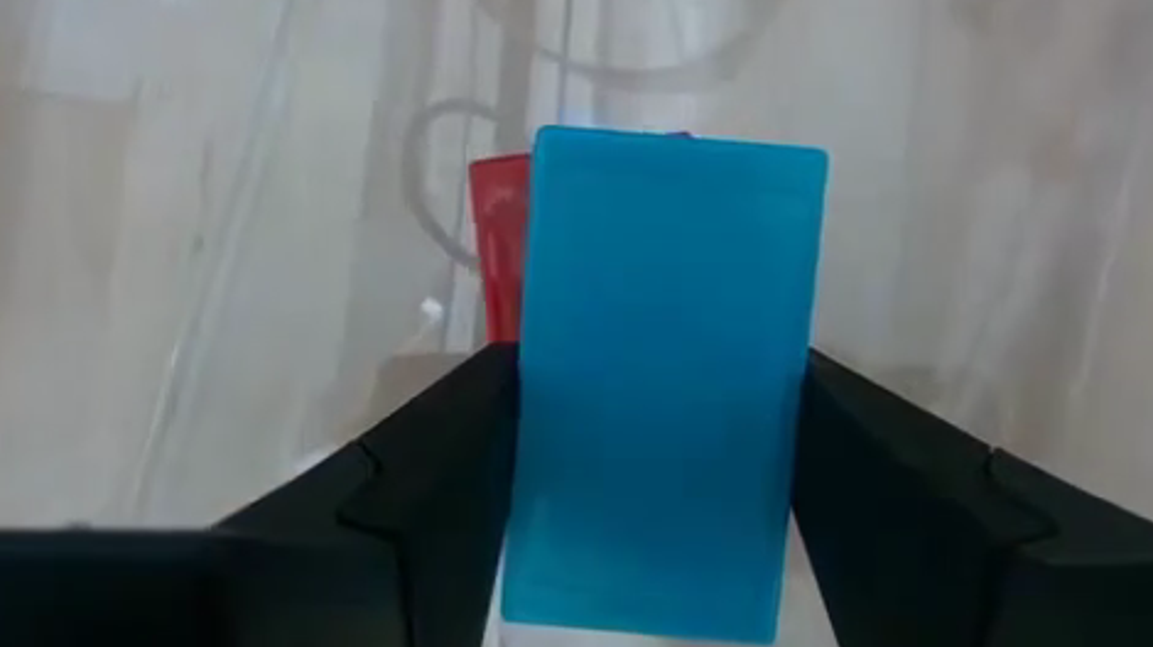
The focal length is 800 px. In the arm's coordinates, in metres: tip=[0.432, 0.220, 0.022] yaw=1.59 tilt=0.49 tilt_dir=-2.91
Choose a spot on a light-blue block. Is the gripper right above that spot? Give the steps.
Light-blue block: pixel (668, 381)
Where the gripper would land: (644, 378)
Error right in the picture: about 0.003 m
Error up in the picture: about 0.001 m
Picture right, in the arm's axes = (cos(yaw), sin(yaw)) = (cos(1.59), sin(1.59)) = (-0.019, 1.000)
Picture up, in the arm's axes = (-sin(yaw), cos(yaw)) = (-1.000, -0.019)
Move = error right * picture right + error up * picture up = 0.003 * (-0.019, 1.000) + 0.001 * (-1.000, -0.019) = (-0.001, 0.003) m
New position = tip + move = (0.432, 0.220) + (-0.001, 0.003) = (0.431, 0.223) m
Distance to move = sqrt((-0.001)^2 + 0.003^2) = 0.003 m
Lined up (within 0.02 m)? 0.003 < 0.02, so yes
